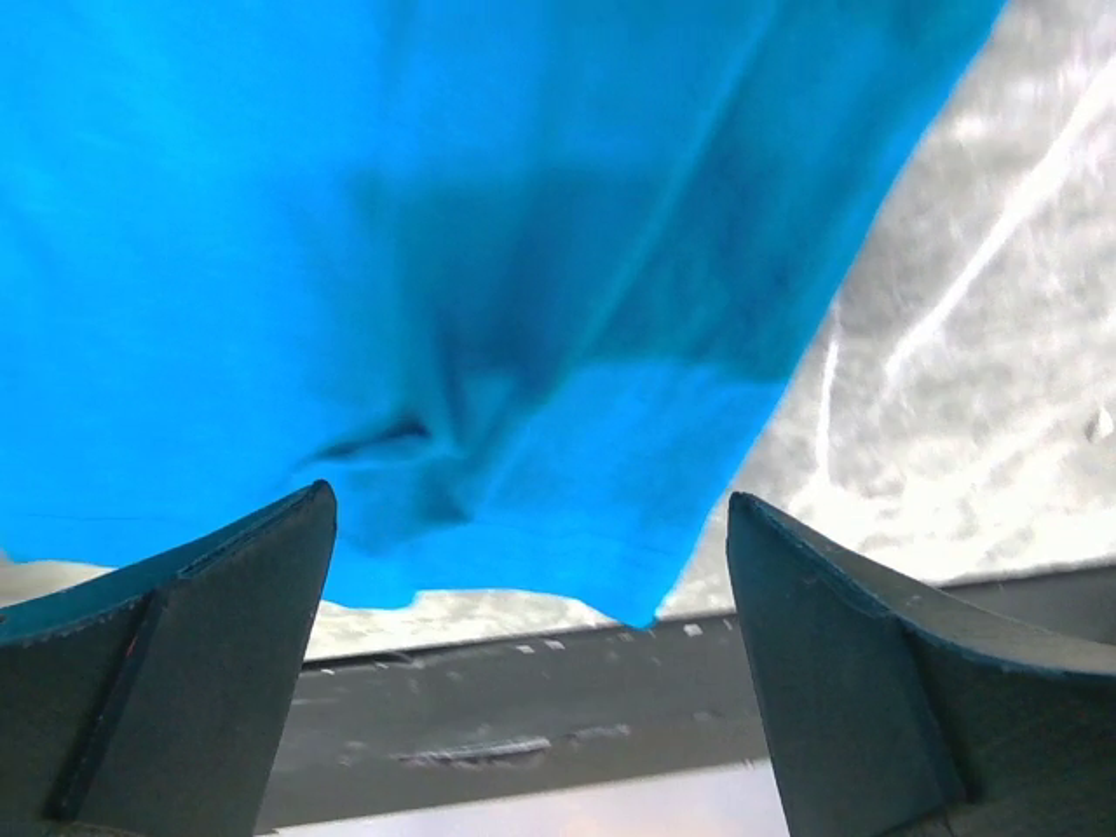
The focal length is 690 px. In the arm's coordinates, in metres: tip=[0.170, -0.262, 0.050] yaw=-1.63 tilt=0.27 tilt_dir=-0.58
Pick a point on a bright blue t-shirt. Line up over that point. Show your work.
Bright blue t-shirt: at (436, 262)
Where the gripper would land: (515, 402)
Offset right in the image ≈ -0.016 m
Offset up in the image ≈ 0.040 m
Image right, in the arm's axes = (cos(yaw), sin(yaw)) = (cos(-1.63), sin(-1.63)) = (-0.059, -0.998)
Image up, in the arm's axes = (-sin(yaw), cos(yaw)) = (0.998, -0.059)
Move = offset right × image right + offset up × image up = -0.016 × (-0.059, -0.998) + 0.040 × (0.998, -0.059) = (0.041, 0.014) m
Target = tip + move = (0.170, -0.262) + (0.041, 0.014) = (0.211, -0.248) m
Length of the move = √(0.041² + 0.014²) = 0.043 m
Lined up before moving (within 0.02 m)? 0.043 ≥ 0.02, so no
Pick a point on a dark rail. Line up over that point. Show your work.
Dark rail: at (525, 715)
Where the gripper would land: (515, 402)
Offset right in the image ≈ -0.001 m
Offset up in the image ≈ -0.160 m
Image right, in the arm's axes = (cos(yaw), sin(yaw)) = (cos(-1.63), sin(-1.63)) = (-0.059, -0.998)
Image up, in the arm's axes = (-sin(yaw), cos(yaw)) = (0.998, -0.059)
Move = offset right × image right + offset up × image up = -0.001 × (-0.059, -0.998) + (-0.160) × (0.998, -0.059) = (-0.160, 0.010) m
Target = tip + move = (0.170, -0.262) + (-0.160, 0.010) = (0.010, -0.252) m
Length of the move = √((-0.160)² + 0.010²) = 0.160 m
Lined up before moving (within 0.02 m)? 0.160 ≥ 0.02, so no
